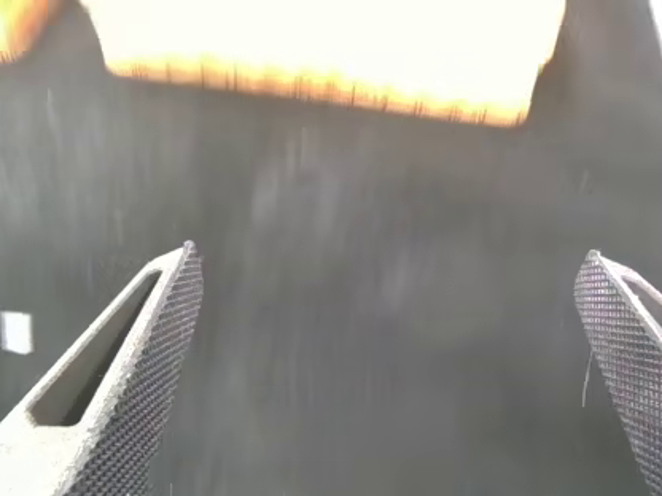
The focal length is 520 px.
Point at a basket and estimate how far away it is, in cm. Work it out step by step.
Position in the image: (320, 64)
Edge pixels: (107, 63), (543, 63)
Apparent size = 543 − 107 = 436 px
Real size ≈ 38.4 cm
Depth = focal length × real size ÷ apparent size = 520 × 38.4 ÷ 436 = 45.8 cm
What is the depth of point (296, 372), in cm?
32.9
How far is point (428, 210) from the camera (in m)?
0.396
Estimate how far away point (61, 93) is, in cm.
45.7
